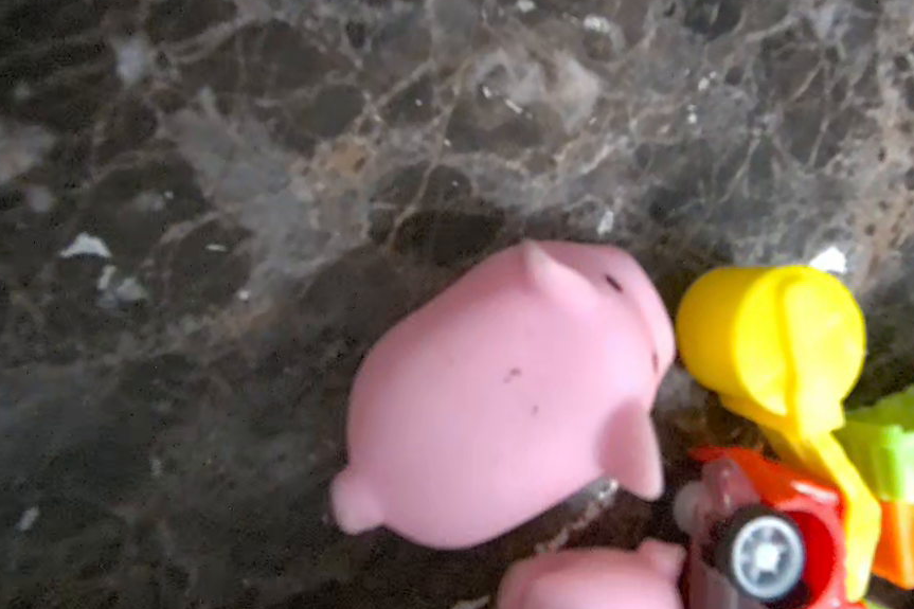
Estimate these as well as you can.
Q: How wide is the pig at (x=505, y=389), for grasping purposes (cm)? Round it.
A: 4
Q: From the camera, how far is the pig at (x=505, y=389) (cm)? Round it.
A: 9
